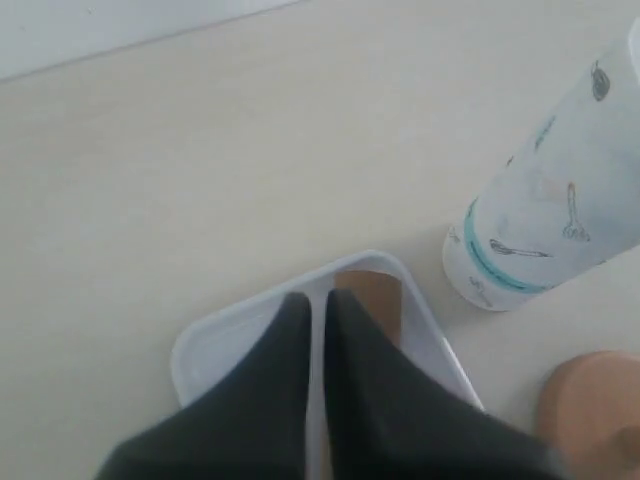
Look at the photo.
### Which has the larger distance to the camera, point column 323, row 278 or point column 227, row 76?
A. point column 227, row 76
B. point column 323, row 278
A

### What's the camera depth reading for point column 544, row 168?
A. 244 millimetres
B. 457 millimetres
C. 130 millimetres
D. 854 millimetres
A

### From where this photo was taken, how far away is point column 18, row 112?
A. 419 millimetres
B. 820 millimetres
A

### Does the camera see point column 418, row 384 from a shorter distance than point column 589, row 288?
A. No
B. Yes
B

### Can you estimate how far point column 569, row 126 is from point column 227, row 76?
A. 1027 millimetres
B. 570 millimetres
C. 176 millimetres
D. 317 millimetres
D

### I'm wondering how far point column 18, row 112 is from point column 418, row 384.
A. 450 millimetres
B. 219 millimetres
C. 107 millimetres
A

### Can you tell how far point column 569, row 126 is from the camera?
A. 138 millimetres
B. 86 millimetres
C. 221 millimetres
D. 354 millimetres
C

